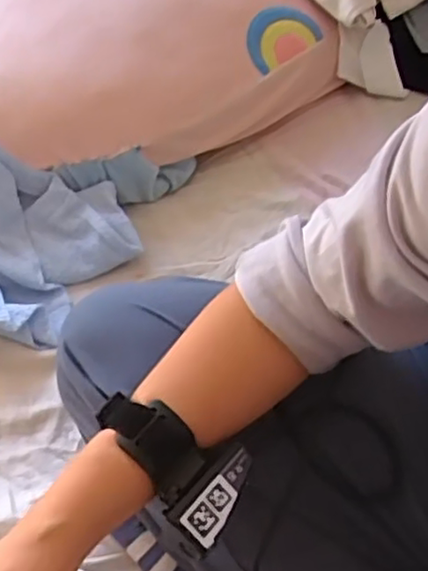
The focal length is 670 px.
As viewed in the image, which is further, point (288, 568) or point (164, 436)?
point (288, 568)

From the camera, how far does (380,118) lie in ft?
2.79

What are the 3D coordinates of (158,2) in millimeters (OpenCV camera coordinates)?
(-63, -321, 754)

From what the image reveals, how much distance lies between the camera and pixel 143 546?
51.1cm

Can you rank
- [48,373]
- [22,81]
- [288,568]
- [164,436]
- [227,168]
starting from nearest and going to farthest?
[164,436] < [288,568] < [48,373] < [22,81] < [227,168]

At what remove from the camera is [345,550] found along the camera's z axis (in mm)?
459

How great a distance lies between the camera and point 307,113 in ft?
2.78

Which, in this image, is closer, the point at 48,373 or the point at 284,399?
the point at 284,399

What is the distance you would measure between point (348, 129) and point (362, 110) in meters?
0.04

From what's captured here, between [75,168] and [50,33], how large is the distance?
15.6 cm

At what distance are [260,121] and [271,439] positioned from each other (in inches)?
17.89

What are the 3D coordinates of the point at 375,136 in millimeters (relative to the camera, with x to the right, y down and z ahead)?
(204, -188, 832)

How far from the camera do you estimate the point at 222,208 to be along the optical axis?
747 mm

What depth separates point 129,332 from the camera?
478 millimetres

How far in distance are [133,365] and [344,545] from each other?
0.627ft

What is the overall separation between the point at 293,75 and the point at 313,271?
45.4cm

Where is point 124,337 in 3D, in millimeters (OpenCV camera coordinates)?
(-63, 37, 475)

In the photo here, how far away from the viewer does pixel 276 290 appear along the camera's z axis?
425 millimetres

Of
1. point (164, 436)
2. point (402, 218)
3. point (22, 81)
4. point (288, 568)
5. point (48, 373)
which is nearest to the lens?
point (402, 218)

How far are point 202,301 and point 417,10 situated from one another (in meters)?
0.56

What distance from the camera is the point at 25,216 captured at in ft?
2.29

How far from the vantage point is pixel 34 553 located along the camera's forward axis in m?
0.34

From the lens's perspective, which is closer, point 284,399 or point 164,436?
point 164,436
